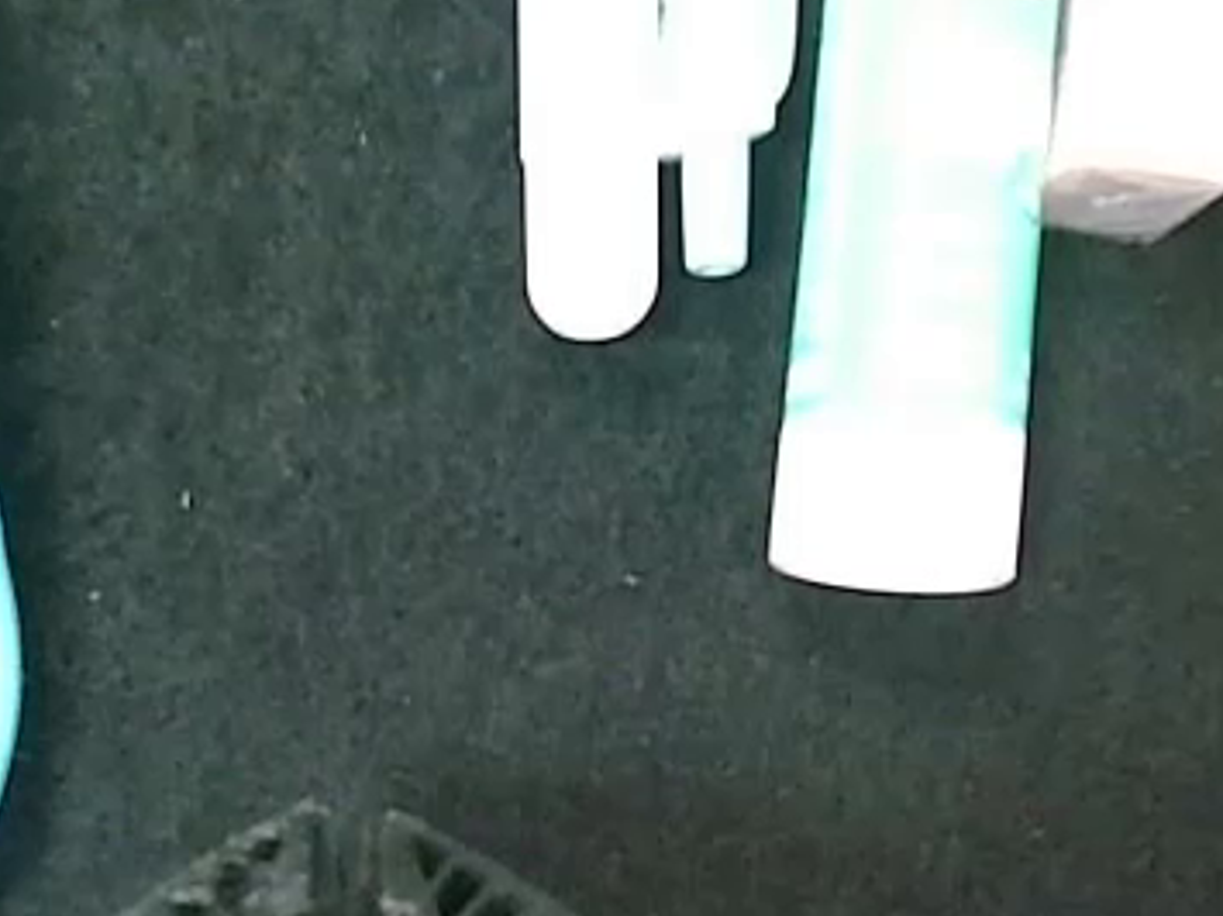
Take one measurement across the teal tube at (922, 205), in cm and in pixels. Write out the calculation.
True span ≈ 2.0 cm
Endpoints: (808, 196), (1038, 216)
Apparent span = sqrt((1038 - 808)^2 + (216 - 196)^2) = 231 px
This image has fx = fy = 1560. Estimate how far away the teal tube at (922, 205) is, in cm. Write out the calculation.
Depth = focal length * true span / apparent span = 1560 * 2.0 / 231 = 13.5 cm
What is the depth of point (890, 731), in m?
0.15
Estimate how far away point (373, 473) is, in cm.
14.9
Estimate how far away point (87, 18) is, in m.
0.15
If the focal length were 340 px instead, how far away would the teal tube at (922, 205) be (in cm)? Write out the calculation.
Depth = focal length * true span / apparent span = 340 * 2.0 / 231 = 2.9 cm
